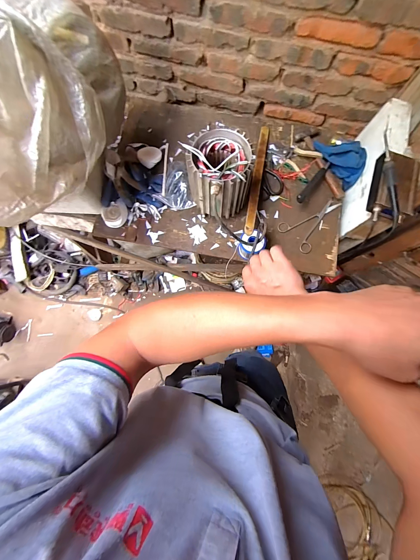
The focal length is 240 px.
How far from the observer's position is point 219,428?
0.33m

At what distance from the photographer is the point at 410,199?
53.2cm

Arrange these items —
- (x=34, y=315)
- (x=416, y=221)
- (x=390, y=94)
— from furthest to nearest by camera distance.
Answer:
(x=34, y=315) → (x=416, y=221) → (x=390, y=94)

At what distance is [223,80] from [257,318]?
0.89 m

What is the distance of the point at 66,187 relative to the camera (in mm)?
418

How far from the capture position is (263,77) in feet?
2.49

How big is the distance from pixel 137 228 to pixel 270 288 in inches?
16.81

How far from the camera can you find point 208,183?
1.678 feet

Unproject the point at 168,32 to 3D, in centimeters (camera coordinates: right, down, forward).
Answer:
(-11.7, -69.1, 67.9)

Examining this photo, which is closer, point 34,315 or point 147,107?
point 147,107

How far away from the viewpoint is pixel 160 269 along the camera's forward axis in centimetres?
99.7

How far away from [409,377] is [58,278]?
5.285 ft

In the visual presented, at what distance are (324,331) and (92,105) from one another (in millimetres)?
499

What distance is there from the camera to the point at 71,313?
4.594 ft

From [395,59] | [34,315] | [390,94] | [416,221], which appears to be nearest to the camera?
[395,59]

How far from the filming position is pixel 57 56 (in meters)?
0.37

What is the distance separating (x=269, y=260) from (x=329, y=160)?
476mm

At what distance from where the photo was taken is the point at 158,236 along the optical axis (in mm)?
655

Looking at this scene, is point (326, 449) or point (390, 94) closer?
point (390, 94)

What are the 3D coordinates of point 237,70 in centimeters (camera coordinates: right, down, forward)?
(8.5, -64.5, 74.9)

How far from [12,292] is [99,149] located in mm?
1383

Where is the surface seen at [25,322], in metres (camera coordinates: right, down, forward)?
(-1.042, 0.242, 1.373)

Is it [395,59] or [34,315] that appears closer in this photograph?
[395,59]
